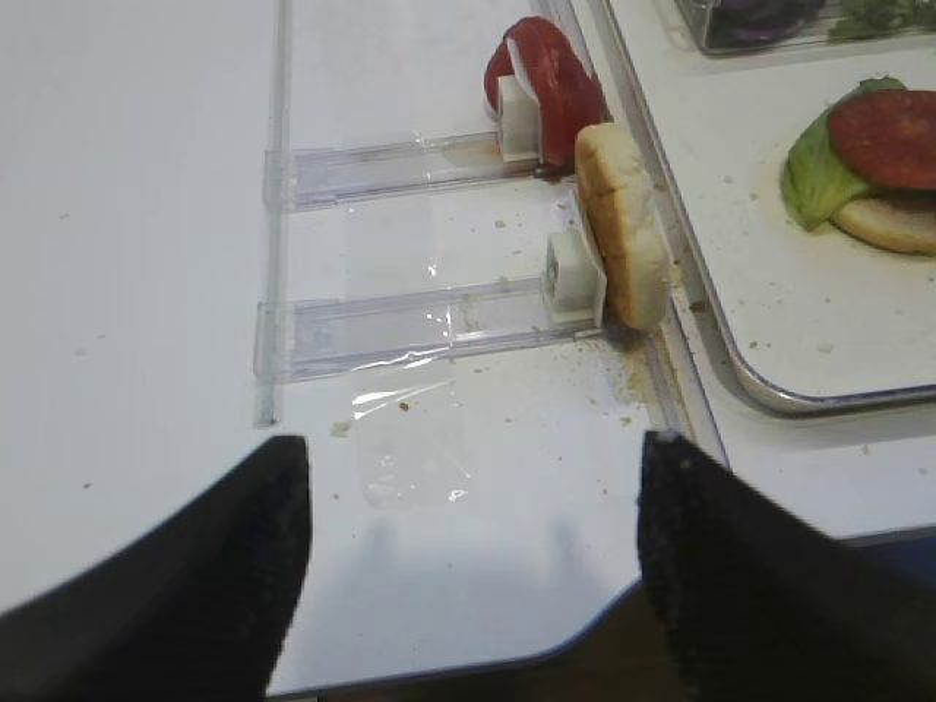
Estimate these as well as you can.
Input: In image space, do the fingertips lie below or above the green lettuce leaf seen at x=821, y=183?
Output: below
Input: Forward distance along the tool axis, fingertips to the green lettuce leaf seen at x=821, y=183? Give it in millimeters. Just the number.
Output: 236
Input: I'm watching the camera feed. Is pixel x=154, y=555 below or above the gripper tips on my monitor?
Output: below
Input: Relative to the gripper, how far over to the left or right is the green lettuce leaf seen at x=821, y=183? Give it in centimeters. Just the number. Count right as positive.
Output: 16.7
